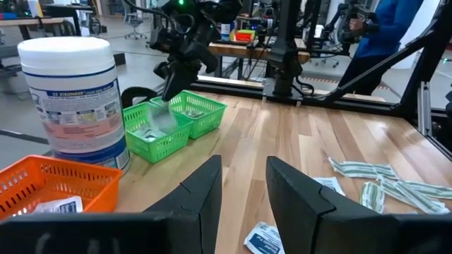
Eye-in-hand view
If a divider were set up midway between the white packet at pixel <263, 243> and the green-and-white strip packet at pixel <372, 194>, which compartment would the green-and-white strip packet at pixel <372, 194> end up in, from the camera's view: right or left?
right
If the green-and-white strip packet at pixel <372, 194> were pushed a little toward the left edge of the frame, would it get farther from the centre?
no
